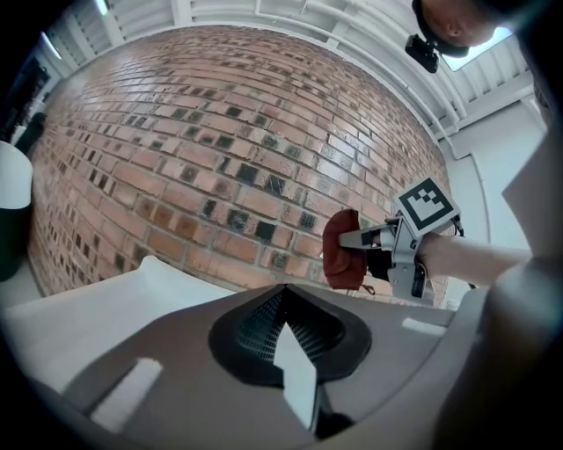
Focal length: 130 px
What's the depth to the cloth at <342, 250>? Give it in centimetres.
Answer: From the lens, the cloth at <342, 250> is about 22.6 cm away.
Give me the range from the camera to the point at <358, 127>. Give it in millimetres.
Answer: The point at <358, 127> is at a depth of 447 mm.
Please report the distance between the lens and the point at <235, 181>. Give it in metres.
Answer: Looking through the camera, the point at <235, 181> is about 0.320 m away.
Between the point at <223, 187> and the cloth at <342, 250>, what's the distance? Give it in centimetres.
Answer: The segment joining the point at <223, 187> and the cloth at <342, 250> has a length of 30.4 cm.
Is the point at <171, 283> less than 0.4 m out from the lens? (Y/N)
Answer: Y.
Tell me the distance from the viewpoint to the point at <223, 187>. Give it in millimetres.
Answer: In camera coordinates, the point at <223, 187> has a depth of 312 mm.
